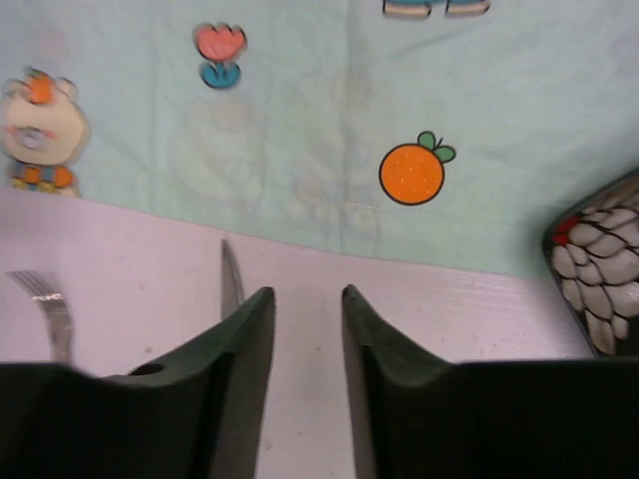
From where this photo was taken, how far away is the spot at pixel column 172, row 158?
roughly 25.3cm
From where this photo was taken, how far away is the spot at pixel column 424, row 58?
roughly 20.7cm
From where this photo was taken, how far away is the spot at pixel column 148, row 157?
roughly 25.7cm
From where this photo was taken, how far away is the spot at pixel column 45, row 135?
roughly 27.5cm
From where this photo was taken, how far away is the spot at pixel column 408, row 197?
roughly 22.0cm
